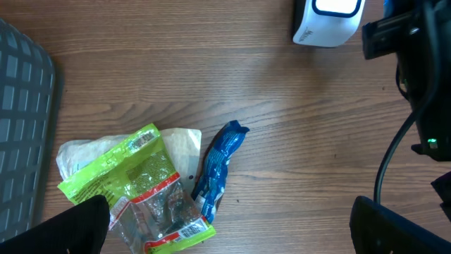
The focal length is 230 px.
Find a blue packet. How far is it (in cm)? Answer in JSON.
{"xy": [229, 138], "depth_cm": 34.4}
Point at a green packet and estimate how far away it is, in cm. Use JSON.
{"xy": [158, 222], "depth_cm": 31.8}
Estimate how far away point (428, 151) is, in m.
0.194
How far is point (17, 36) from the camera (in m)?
0.267
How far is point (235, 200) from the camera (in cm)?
38.9
